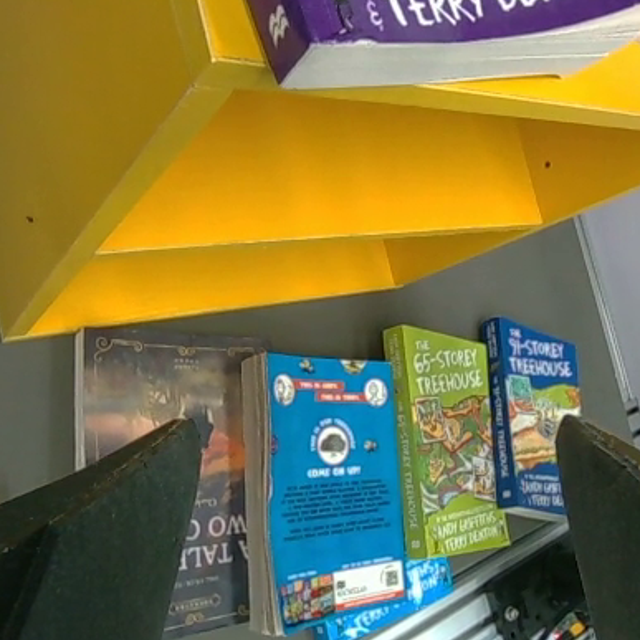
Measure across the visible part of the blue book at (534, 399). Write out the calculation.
Physical span: about 19.9 cm
Edge pixels: (528, 328), (545, 518)
Span in pixels = sqrt((545 - 528)^2 + (518 - 328)^2) = 191 px
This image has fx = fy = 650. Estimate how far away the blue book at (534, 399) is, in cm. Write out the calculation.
Distance from the camera = focal length * physical span / span in pixels = 650 * 19.9 / 191 = 67.7 cm
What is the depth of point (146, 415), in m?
0.45
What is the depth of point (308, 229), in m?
0.35
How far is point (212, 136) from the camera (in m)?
0.33
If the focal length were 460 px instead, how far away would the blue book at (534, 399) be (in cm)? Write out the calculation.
Distance from the camera = focal length * physical span / span in pixels = 460 * 19.9 / 191 = 47.9 cm
